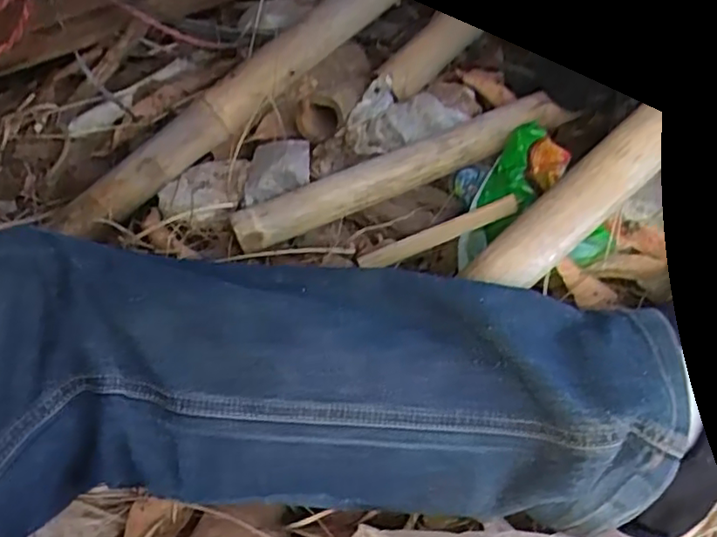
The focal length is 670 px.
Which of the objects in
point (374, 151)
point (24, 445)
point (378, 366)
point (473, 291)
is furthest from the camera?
point (374, 151)

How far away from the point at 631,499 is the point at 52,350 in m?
0.339

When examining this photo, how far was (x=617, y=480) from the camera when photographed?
39.6 centimetres

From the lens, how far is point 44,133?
73.4cm

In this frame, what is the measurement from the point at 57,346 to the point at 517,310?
276 millimetres

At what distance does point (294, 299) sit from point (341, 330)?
49 mm

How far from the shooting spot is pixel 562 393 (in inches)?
15.44

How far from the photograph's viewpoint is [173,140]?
67.9 centimetres

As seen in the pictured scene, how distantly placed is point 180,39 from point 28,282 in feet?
1.913

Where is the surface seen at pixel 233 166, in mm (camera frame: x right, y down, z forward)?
(-126, -103, 672)

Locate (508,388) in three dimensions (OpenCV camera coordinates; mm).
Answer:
(90, 72, 400)

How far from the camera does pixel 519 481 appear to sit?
40.4 cm

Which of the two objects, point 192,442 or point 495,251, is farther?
point 495,251

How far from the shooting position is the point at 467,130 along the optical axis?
65.8cm

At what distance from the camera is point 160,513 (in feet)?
1.405

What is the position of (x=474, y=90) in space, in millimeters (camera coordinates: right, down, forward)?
(138, -211, 789)

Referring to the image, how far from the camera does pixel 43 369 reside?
13.72 inches

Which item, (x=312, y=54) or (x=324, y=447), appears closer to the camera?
(x=324, y=447)

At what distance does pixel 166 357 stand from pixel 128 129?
17.79 inches

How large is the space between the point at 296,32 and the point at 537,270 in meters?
0.408

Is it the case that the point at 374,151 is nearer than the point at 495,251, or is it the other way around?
the point at 495,251

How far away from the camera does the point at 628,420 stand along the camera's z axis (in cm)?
37.7

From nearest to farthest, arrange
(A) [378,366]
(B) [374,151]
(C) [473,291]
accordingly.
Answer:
(A) [378,366] → (C) [473,291] → (B) [374,151]
